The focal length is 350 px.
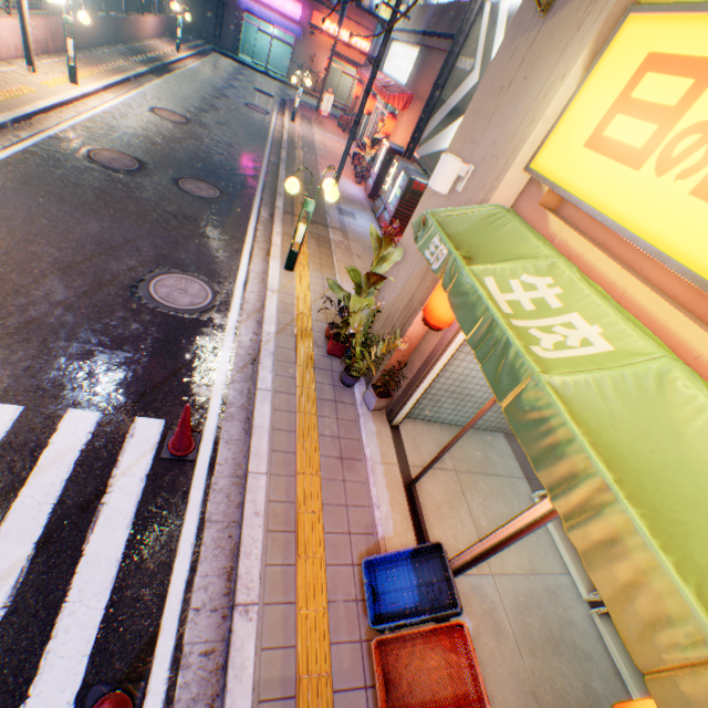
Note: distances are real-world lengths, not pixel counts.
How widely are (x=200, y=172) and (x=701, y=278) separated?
39.7 ft

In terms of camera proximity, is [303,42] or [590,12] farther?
[303,42]

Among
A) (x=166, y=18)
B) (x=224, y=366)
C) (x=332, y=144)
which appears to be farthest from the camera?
(x=166, y=18)

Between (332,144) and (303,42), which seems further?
(303,42)

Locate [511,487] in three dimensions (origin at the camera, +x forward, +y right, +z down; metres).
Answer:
(5.96, 2.65, 2.24)

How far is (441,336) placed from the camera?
494 centimetres

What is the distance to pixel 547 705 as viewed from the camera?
12.5 feet

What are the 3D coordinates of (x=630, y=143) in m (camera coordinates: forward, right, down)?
(2.79, 2.17, -1.66)

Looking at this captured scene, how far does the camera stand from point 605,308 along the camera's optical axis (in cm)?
260

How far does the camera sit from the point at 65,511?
3.59 metres

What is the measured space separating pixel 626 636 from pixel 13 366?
6.22 metres

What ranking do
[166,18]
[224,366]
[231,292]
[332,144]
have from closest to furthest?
[224,366]
[231,292]
[332,144]
[166,18]

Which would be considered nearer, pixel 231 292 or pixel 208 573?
pixel 208 573

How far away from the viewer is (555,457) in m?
1.90

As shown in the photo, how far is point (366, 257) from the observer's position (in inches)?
413

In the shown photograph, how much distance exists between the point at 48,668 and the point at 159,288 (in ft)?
17.4

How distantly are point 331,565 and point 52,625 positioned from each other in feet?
8.20

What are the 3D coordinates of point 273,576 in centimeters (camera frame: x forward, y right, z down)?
(369, -84, 232)

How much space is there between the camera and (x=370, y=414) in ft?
19.4

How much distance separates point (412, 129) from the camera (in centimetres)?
1410

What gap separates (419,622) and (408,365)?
129 inches

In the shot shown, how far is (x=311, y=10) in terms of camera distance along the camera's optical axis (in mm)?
28844

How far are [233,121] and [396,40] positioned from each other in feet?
33.8
